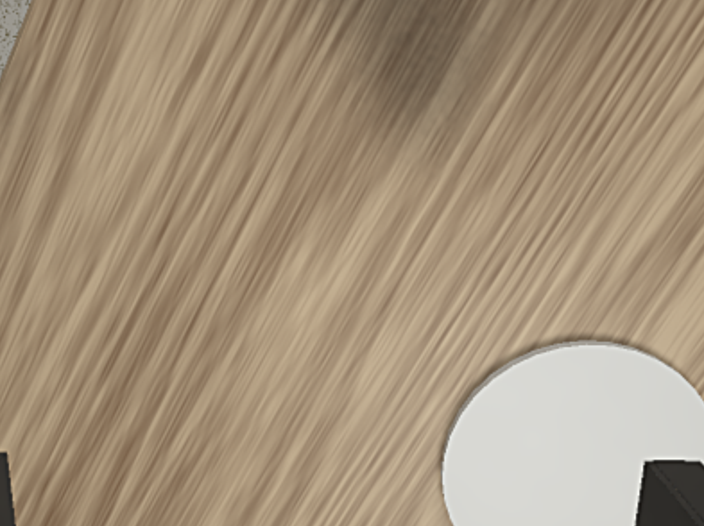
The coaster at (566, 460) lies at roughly 24.1 centimeters from the camera.
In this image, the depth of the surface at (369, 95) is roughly 21.9 centimeters.
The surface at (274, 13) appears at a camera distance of 21.4 centimeters.
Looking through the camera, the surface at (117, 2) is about 21.3 centimeters away.
